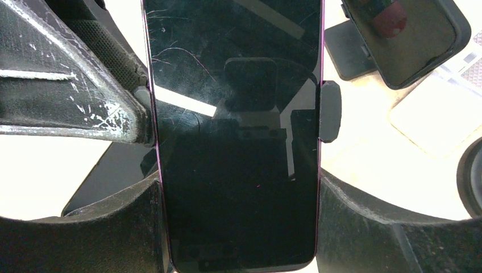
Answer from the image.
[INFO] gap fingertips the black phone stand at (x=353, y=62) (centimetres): 21
